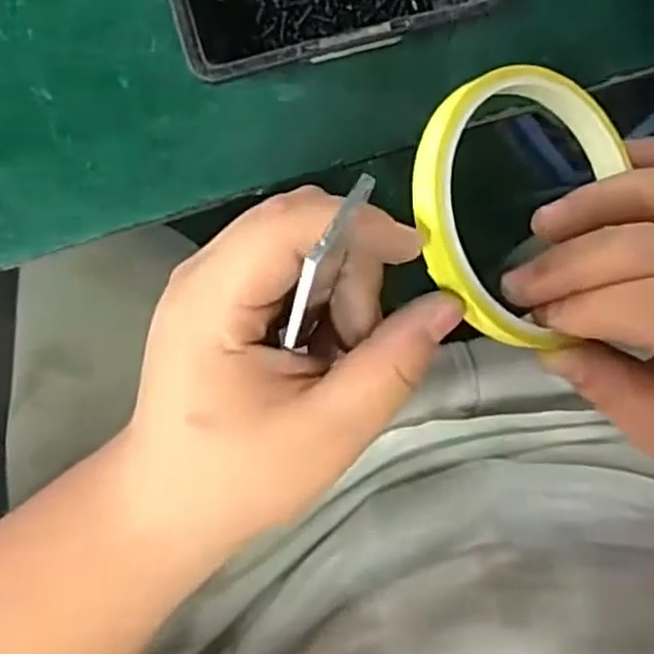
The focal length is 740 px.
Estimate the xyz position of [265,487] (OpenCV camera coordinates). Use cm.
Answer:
(-1.7, 4.6, 23.5)

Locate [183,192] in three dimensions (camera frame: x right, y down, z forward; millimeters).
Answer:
(-61, -59, 317)

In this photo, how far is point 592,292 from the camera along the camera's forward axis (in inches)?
8.72

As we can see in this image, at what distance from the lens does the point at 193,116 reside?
31.3cm

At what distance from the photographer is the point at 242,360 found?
0.211 m

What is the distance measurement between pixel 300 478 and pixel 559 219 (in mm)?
116

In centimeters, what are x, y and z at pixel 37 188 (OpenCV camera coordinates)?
(-12.0, -6.0, 31.4)

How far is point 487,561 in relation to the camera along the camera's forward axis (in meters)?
0.325

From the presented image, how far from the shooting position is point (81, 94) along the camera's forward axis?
1.025ft

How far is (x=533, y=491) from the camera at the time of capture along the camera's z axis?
14.83 inches

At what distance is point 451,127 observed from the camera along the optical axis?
8.48 inches

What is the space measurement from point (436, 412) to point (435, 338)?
230mm

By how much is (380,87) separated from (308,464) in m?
0.172

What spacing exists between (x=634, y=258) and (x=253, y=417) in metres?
0.120

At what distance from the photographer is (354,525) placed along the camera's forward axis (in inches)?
15.25

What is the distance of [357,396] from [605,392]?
0.084 metres

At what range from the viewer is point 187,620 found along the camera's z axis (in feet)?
1.347
